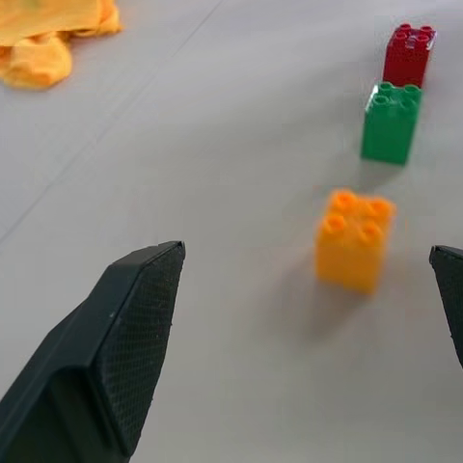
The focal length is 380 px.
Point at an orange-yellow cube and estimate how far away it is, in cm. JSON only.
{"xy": [354, 239], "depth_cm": 16.9}
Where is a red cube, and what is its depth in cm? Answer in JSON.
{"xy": [409, 53], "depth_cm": 25.9}
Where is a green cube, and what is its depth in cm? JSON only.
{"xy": [391, 120], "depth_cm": 22.2}
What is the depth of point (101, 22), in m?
0.43
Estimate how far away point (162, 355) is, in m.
0.08
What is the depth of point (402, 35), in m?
0.26
